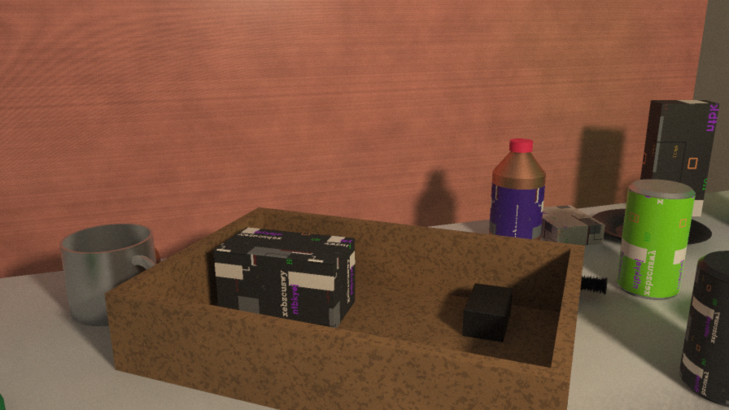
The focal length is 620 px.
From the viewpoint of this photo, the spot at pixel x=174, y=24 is 89cm away.
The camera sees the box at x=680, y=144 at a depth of 92cm.
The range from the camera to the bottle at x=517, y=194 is 80cm.
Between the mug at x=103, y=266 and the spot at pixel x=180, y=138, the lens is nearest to the mug at x=103, y=266.
